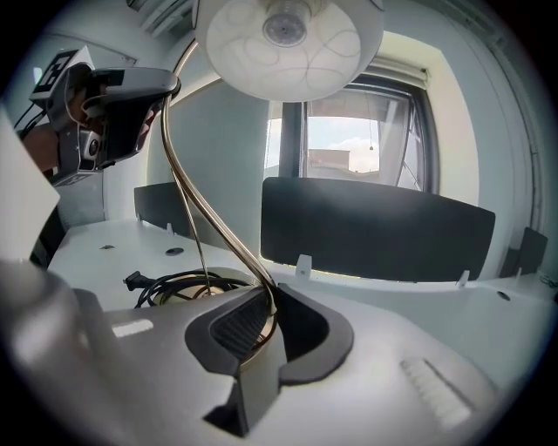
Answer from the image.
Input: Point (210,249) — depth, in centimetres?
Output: 43.9 cm
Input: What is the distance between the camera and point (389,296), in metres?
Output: 0.223 m
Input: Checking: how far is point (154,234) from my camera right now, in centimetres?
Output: 50.2 cm
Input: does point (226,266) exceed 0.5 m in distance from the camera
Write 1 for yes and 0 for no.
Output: 0
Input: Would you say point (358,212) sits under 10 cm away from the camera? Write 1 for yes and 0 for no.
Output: 0
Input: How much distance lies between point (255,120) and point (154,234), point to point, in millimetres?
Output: 719 mm
